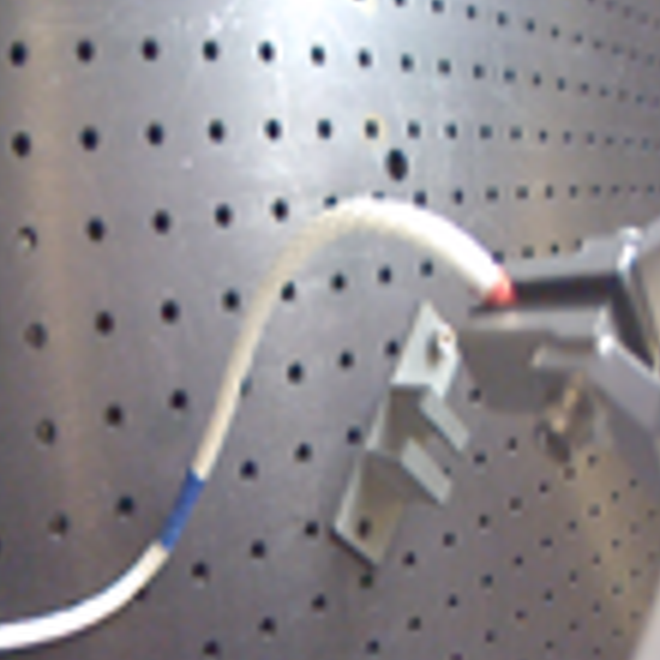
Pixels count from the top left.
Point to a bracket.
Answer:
(x=417, y=435)
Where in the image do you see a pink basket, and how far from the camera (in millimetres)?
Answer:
can't see any pink basket
